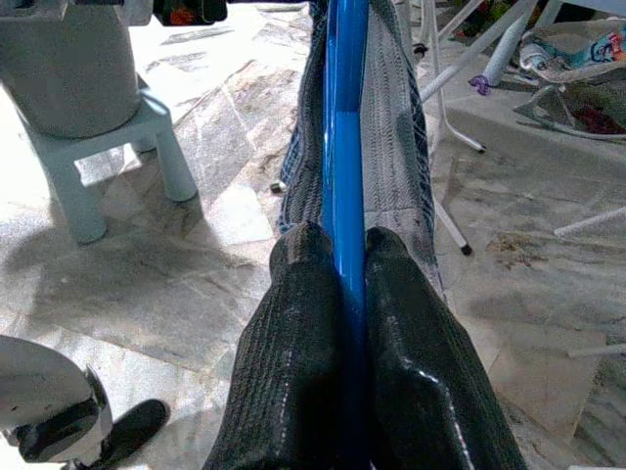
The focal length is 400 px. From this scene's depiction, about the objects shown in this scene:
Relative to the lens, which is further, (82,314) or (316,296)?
(82,314)

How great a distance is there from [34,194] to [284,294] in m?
1.244

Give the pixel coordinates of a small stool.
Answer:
[103, 146]

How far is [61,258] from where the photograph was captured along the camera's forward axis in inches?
37.53

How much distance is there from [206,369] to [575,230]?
3.419 feet

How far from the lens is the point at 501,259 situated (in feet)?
3.362

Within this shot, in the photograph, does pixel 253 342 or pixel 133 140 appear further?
pixel 133 140

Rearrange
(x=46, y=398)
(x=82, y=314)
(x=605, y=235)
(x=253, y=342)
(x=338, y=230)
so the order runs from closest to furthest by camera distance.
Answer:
1. (x=253, y=342)
2. (x=338, y=230)
3. (x=46, y=398)
4. (x=82, y=314)
5. (x=605, y=235)

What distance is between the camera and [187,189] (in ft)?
3.442

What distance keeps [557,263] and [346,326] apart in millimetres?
1159

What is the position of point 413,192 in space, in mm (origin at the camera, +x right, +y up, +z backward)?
(37, 14, -143)

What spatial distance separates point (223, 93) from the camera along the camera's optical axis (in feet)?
4.379

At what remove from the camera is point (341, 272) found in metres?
0.077

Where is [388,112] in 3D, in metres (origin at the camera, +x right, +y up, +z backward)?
(0.029, 0.045, -0.147)

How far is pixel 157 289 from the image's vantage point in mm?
922

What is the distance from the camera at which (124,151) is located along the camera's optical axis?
1157 millimetres

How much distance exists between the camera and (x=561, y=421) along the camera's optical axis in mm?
804

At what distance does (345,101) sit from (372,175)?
40 millimetres
